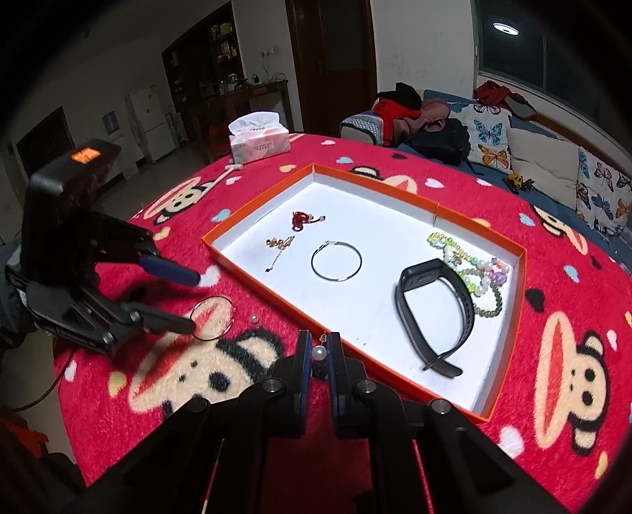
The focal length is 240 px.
Q: Is it the spot at pixel (x=446, y=255) or the red charm seen at (x=300, y=219) that's farther from the camera?
A: the red charm seen at (x=300, y=219)
Q: Is it the small loose pearl seen at (x=252, y=318) or the tissue box seen at (x=258, y=142) that's farther from the camera?
A: the tissue box
Q: Is it the spot at pixel (x=203, y=163) or the gold earring seen at (x=278, y=243) that's farther from the camera?
A: the spot at pixel (x=203, y=163)
Q: Is it the spot at pixel (x=512, y=274) or the spot at pixel (x=330, y=446) that's farther from the camera?
A: the spot at pixel (x=512, y=274)
Q: Is it the spot at pixel (x=120, y=181) or the spot at pixel (x=461, y=177) that's farther from the camera?
A: the spot at pixel (x=120, y=181)
Q: please estimate depth for the spot at pixel (x=495, y=126)
A: 1006 mm
